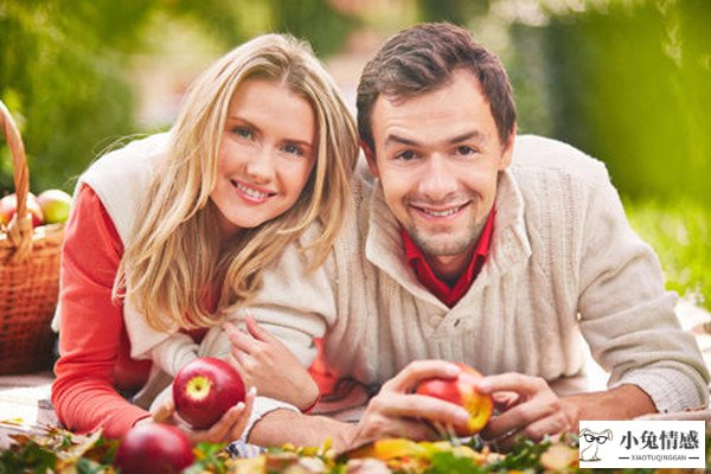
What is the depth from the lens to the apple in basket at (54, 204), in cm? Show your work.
Edges: (54, 189), (54, 224)
Actual span parallel to the image plane: about 14.7 cm
Span in pixels = 224 - 189 = 35 px
Focal length: about 1060 px
Depth = focal length * actual span / span in pixels = 1060 * 14.7 / 35 = 445.2 cm
